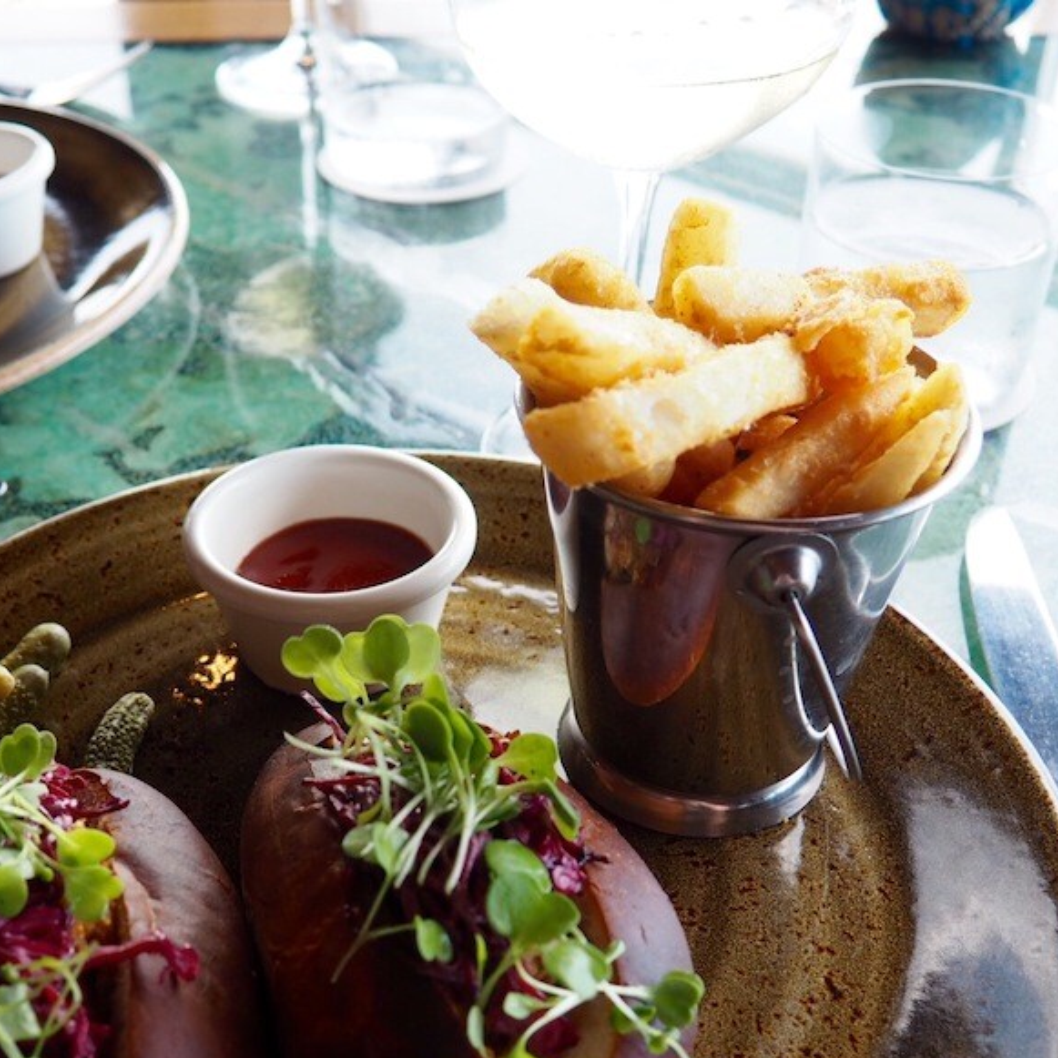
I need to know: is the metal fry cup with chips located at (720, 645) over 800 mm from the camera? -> No.
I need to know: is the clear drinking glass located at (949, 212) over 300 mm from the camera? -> Yes.
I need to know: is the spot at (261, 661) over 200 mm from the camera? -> Yes.
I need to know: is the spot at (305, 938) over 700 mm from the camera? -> No.
